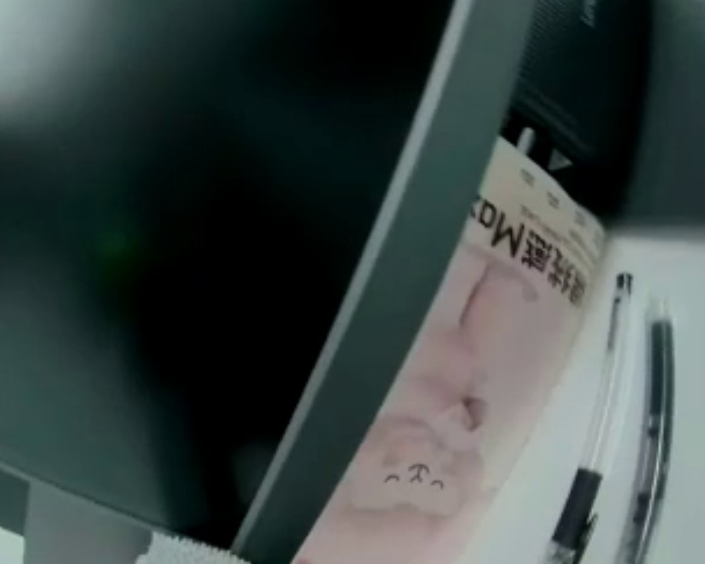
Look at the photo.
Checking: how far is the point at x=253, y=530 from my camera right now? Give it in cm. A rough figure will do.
8 cm
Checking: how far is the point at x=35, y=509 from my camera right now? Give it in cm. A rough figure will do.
14 cm
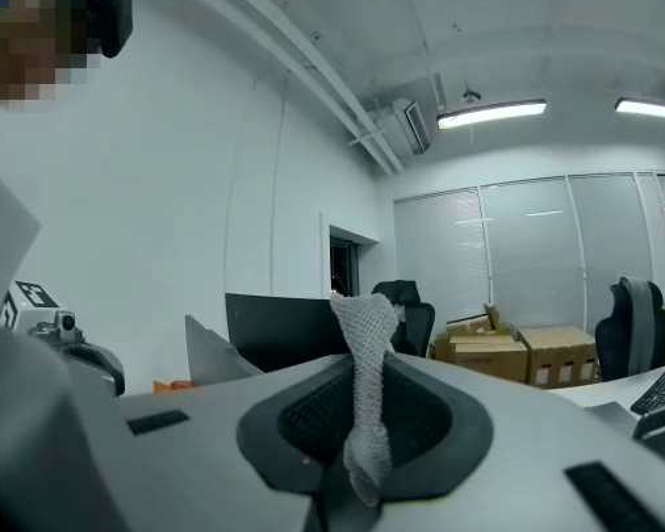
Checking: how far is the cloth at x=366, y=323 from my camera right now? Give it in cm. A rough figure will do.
10 cm
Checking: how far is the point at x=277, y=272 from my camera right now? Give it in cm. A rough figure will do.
138 cm
